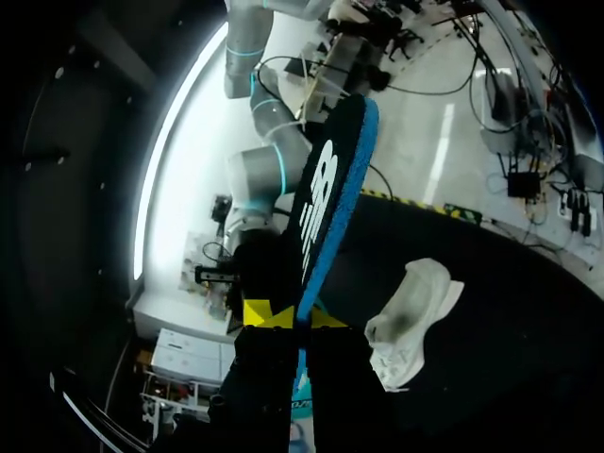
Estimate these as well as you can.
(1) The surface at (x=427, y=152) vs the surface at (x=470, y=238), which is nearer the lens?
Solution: The surface at (x=470, y=238).
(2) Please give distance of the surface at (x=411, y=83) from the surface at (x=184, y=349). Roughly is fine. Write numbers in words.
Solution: Four hundred sixty-nine centimetres.
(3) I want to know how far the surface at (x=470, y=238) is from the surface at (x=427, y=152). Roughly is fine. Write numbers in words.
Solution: One hundred thirty-two centimetres.
